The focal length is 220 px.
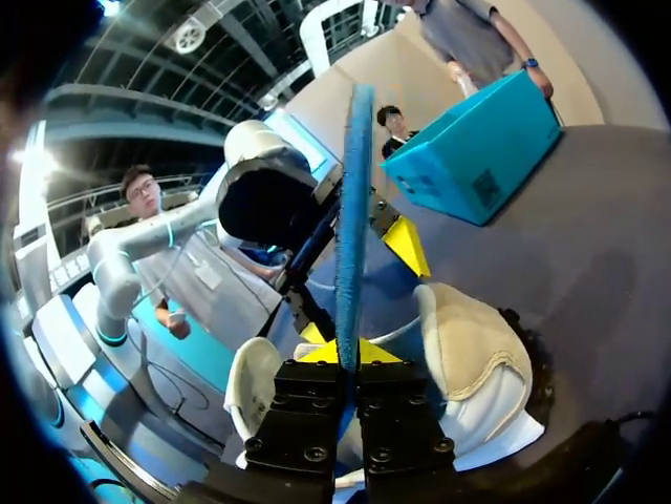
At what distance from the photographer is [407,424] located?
56 millimetres

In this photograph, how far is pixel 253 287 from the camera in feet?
2.76

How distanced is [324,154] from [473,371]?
191.9 cm

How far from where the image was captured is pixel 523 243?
19.3 centimetres

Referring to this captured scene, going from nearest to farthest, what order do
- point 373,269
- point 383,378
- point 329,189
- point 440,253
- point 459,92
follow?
point 383,378, point 329,189, point 440,253, point 373,269, point 459,92

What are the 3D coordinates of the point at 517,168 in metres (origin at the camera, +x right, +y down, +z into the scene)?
(0.255, -0.137, 0.246)

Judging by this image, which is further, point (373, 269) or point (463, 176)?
point (373, 269)

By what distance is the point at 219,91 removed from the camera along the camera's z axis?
3.28m

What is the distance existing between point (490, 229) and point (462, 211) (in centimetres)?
6.1

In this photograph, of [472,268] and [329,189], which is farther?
[472,268]

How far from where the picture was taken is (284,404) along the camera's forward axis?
67 mm

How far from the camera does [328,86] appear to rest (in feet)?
5.03

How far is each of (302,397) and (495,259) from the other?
0.24 metres

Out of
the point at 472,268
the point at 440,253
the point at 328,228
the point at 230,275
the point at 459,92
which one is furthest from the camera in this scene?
the point at 459,92

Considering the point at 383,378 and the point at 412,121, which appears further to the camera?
the point at 412,121

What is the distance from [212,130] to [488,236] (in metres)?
6.18

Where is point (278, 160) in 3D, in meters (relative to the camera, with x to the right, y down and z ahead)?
(-0.078, -0.106, 0.213)

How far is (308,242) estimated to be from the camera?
199mm

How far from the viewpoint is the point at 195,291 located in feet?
2.23

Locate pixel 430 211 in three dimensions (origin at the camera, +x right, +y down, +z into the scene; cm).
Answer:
(17.8, -10.4, 46.2)

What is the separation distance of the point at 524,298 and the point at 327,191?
0.20 metres

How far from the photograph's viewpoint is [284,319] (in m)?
0.69

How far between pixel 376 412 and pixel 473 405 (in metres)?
0.05
